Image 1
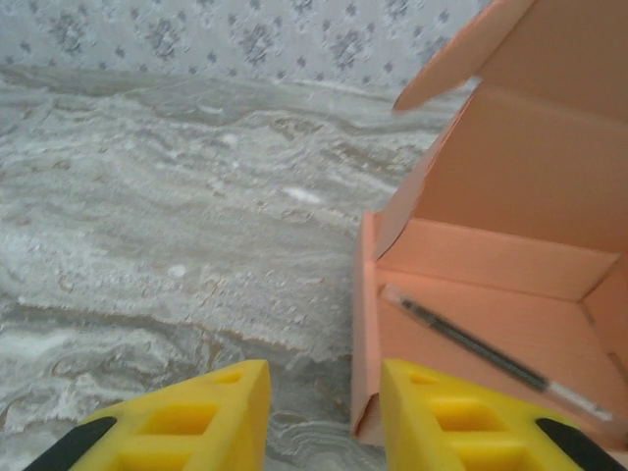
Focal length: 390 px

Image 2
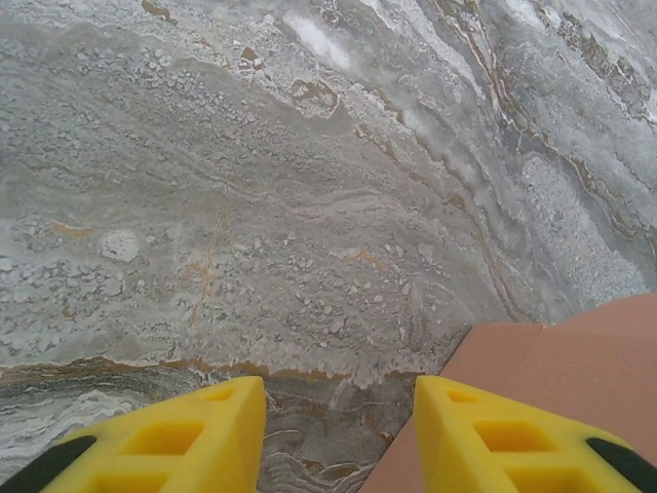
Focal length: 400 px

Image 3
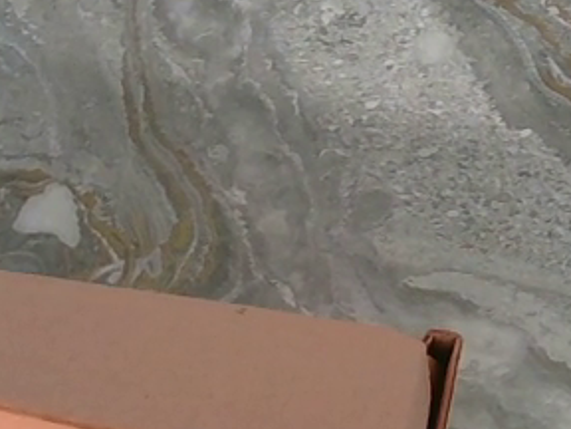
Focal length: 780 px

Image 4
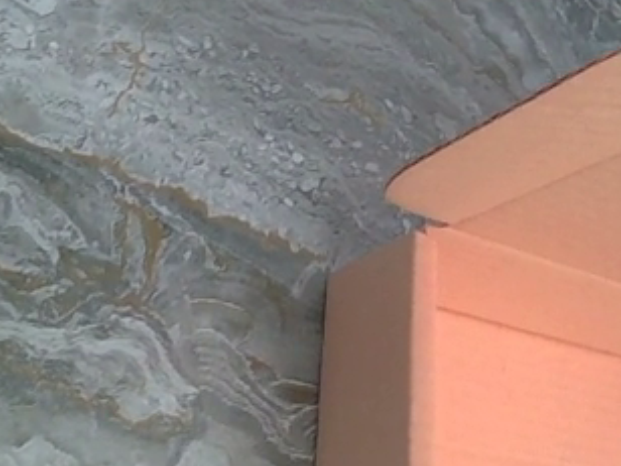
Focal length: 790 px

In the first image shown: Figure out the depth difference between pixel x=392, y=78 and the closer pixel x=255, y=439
About 44.3 centimeters.
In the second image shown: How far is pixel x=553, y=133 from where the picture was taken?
24.9 centimeters.
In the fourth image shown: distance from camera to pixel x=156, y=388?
Depth: 17.5 centimeters.
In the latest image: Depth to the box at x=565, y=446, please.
Looks like 23.5 centimeters.
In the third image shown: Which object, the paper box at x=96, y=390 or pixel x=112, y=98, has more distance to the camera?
I think pixel x=112, y=98.
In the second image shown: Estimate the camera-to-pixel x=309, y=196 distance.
I'd estimate 16.1 centimeters.
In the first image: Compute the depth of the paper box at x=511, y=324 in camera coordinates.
I'd estimate 21.2 centimeters.
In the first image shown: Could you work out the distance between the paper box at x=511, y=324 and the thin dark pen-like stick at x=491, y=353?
About 3.1 centimeters.
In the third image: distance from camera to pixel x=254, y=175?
I'd estimate 23.6 centimeters.
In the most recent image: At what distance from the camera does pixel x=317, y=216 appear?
21.2 centimeters, roughly.
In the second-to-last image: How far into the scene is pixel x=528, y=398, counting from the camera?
About 20.2 centimeters.
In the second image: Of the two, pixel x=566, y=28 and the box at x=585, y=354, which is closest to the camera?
The box at x=585, y=354 is in front.
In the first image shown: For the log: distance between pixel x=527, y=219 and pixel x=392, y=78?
roughly 38.8 centimeters
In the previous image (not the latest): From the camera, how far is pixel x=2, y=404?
Close to 10.9 centimeters.
